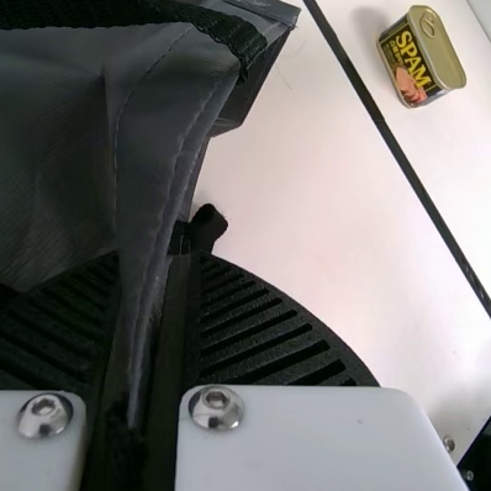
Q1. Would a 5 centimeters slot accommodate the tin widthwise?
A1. nope

